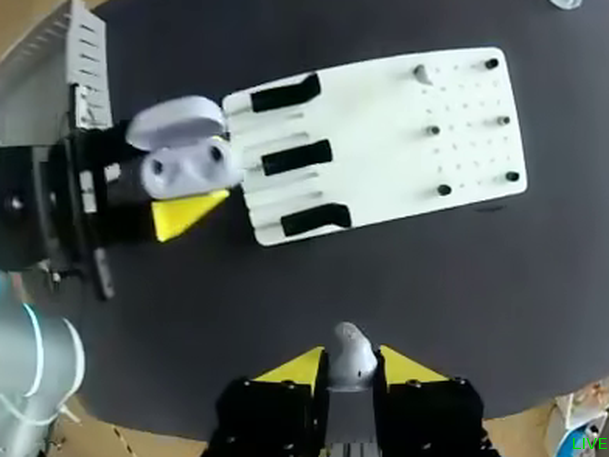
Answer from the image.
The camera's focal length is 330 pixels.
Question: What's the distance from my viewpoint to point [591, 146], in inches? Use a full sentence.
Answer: Judging by eye, point [591, 146] is 10.8 inches from the camera.

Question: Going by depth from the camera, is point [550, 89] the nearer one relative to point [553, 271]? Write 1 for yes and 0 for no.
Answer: 1

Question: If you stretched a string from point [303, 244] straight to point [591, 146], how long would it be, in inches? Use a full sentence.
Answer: Point [303, 244] and point [591, 146] sit about 14.4 inches from each other.

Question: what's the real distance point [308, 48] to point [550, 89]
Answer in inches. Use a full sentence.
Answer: Measured in 3D, the distance from point [308, 48] to point [550, 89] is 10.7 inches.

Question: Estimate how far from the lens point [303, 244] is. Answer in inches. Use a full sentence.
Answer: From the lens, point [303, 244] is about 13.6 inches away.

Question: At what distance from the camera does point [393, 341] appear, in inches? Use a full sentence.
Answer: In this image, the depth of point [393, 341] is roughly 14.3 inches.

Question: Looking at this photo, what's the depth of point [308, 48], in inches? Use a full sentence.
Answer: From the lens, point [308, 48] is about 11.7 inches away.

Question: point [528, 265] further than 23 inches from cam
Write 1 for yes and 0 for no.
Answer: 0

